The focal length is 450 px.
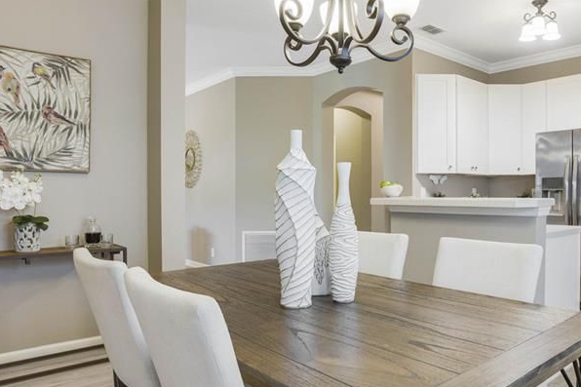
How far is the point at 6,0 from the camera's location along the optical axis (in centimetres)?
320

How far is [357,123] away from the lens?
696 cm

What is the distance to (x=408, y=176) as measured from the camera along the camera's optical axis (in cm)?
435

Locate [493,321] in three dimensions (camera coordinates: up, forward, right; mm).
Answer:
(-380, 1262, 605)

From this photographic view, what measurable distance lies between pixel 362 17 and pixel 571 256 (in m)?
2.61

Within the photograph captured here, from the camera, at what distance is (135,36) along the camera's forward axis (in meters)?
3.59

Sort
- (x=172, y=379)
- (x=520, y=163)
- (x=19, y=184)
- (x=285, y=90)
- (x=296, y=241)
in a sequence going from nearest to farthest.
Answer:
(x=172, y=379) → (x=296, y=241) → (x=19, y=184) → (x=520, y=163) → (x=285, y=90)

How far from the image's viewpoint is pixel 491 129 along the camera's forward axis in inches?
186

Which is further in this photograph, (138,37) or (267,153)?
(267,153)

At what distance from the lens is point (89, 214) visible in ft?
11.2

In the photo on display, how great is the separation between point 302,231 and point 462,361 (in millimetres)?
664

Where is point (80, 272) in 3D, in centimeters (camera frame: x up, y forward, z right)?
(-27, 169, -69)

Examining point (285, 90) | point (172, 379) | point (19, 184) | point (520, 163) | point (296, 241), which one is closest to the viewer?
point (172, 379)

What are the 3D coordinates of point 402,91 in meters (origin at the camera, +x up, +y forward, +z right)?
(1.03, 4.43, 1.14)

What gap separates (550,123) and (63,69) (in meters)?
4.28

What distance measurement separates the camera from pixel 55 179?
3.32 m

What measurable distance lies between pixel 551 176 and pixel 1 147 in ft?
14.7

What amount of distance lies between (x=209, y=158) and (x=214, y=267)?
4.49 metres

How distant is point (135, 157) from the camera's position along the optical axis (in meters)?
3.59

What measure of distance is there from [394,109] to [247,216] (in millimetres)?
2420

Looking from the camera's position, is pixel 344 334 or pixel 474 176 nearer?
pixel 344 334

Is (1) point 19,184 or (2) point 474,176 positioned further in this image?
(2) point 474,176

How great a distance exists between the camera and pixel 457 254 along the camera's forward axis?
188 centimetres
